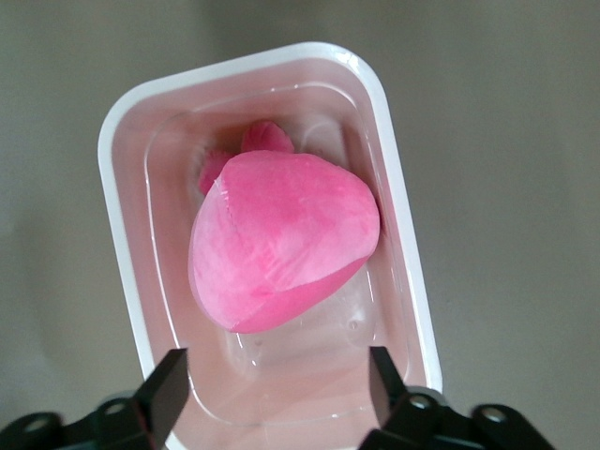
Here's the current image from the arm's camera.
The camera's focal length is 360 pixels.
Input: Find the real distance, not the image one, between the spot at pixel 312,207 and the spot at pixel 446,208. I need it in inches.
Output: 8.1 inches
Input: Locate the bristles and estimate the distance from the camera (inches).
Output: I don't see the bristles anywhere in the frame.
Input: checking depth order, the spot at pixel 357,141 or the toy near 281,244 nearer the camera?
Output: the toy near 281,244
